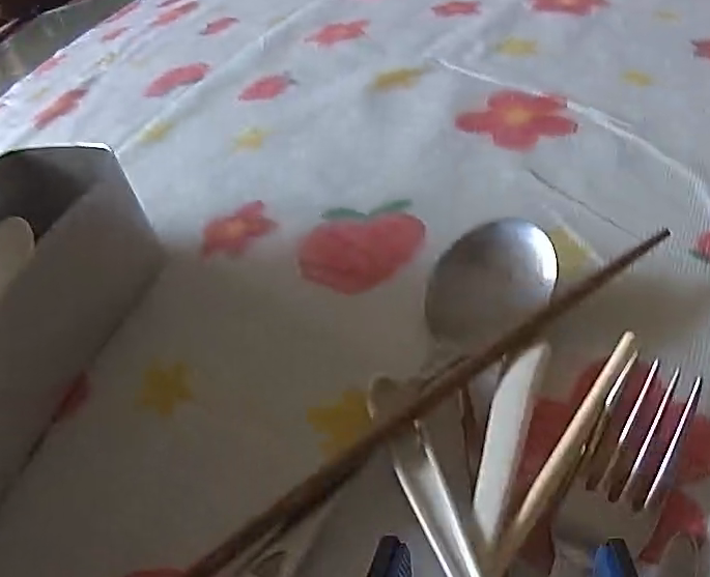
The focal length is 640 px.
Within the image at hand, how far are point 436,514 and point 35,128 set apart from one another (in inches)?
18.23

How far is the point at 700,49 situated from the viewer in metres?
0.318

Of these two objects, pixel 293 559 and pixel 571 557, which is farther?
pixel 293 559

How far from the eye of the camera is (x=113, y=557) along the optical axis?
0.577ft

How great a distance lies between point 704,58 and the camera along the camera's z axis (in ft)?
1.012

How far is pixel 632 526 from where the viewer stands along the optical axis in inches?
5.56

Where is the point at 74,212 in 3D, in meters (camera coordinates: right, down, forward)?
(-0.104, -0.031, 0.219)

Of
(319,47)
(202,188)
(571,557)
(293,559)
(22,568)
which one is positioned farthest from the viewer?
(319,47)

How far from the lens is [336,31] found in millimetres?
424

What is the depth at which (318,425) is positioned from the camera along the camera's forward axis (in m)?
0.191

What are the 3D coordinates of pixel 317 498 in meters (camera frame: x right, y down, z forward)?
(-0.012, 0.057, 0.171)

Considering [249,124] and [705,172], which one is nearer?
[705,172]

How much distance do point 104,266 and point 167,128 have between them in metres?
0.164

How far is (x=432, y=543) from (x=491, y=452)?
2.9 cm

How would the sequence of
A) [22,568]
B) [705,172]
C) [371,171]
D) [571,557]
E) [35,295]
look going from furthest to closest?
[371,171] > [705,172] > [35,295] > [22,568] > [571,557]

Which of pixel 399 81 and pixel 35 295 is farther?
pixel 399 81

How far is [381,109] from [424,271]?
0.129 meters

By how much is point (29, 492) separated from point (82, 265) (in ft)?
0.275

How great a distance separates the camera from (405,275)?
22.8 cm

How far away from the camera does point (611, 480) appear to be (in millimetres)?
151

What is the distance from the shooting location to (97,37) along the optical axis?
2.029 feet

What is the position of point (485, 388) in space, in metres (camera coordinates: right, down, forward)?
(0.038, 0.029, 0.182)

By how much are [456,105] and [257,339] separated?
0.161 meters
